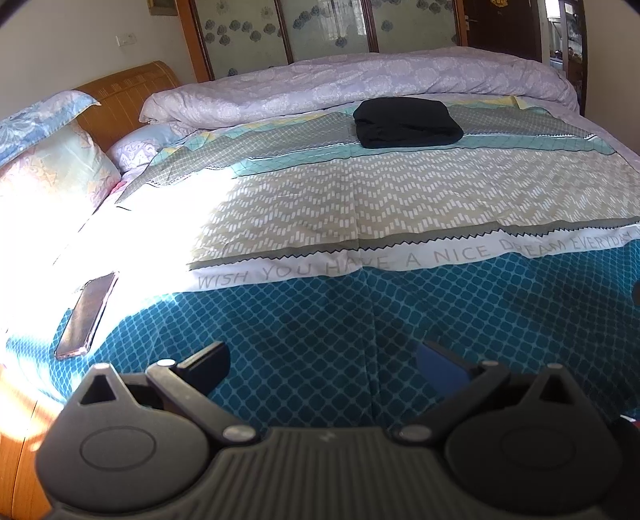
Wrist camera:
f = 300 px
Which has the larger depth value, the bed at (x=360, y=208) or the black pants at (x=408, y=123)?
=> black pants
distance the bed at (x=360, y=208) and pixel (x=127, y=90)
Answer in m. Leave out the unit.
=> 1.557
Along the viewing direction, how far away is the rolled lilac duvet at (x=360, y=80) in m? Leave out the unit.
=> 0.917
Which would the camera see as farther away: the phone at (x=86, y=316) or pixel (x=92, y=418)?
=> phone at (x=86, y=316)
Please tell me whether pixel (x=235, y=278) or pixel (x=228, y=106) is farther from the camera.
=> pixel (x=228, y=106)
